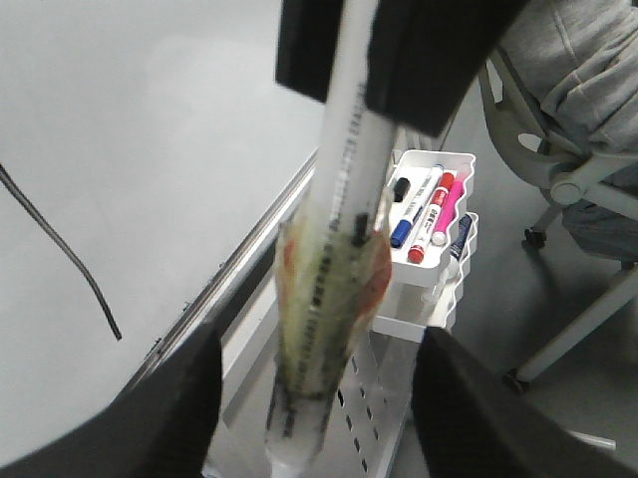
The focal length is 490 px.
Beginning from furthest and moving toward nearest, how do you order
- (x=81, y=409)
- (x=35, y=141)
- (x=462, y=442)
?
(x=81, y=409), (x=35, y=141), (x=462, y=442)

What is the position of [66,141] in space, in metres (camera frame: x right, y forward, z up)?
(-0.100, 0.195, 0.031)

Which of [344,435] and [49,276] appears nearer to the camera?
[49,276]

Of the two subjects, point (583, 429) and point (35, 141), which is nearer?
point (35, 141)

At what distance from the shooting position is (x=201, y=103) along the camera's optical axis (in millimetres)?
264

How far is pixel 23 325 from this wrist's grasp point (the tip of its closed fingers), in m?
0.130

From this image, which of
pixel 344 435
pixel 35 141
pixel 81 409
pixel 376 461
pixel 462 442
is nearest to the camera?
pixel 462 442

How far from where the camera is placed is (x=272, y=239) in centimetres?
32.9

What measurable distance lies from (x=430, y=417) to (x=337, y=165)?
5.5 cm

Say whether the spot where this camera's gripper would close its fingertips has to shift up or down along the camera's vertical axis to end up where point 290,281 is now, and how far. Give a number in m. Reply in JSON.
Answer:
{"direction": "up", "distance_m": 0.019}

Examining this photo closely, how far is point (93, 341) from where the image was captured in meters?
0.214

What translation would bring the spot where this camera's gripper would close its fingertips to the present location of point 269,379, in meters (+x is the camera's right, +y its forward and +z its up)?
(-0.036, 0.243, -0.084)

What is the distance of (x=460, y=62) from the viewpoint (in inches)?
3.46

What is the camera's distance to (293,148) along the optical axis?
356mm

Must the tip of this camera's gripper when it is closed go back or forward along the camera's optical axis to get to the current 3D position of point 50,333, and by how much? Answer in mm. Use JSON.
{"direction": "forward", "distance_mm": 79}

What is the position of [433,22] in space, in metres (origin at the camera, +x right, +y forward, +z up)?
(0.019, 0.081, 0.032)

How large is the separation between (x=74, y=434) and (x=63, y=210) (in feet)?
0.484

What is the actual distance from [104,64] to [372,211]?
6.40 inches

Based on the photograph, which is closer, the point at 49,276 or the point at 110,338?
the point at 49,276

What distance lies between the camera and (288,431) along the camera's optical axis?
0.117 metres

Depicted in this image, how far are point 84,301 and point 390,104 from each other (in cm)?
17.4

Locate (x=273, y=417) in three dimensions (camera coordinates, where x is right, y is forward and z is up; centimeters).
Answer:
(-1.1, 11.8, -4.8)

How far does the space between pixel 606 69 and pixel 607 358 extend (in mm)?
774

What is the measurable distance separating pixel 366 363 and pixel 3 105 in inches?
18.10

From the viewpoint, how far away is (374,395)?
0.586 meters

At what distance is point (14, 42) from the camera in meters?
0.175

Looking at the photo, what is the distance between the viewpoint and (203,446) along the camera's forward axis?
0.100 m
